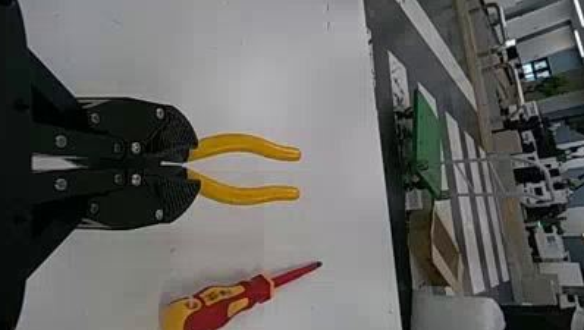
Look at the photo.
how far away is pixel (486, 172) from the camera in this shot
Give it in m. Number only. 5.42
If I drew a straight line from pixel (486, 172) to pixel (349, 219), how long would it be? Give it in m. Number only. 5.96
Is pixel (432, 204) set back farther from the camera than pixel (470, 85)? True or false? false
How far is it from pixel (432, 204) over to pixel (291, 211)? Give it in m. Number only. 2.41
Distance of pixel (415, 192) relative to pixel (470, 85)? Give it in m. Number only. 4.35
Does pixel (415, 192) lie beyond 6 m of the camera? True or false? false
